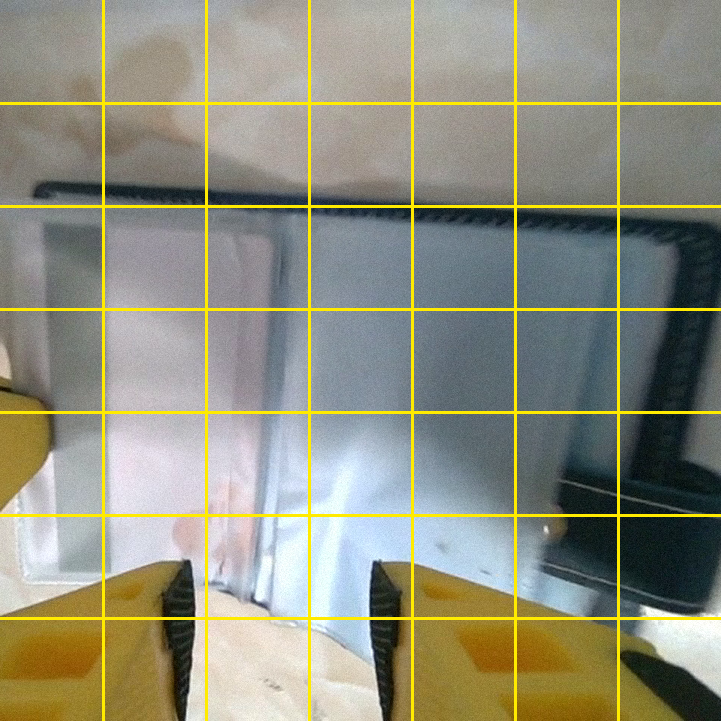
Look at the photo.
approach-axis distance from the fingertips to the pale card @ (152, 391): 5.2 centimeters
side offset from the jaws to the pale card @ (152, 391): 3.0 centimeters to the left
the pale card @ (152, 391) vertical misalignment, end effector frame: 0.8 centimeters up
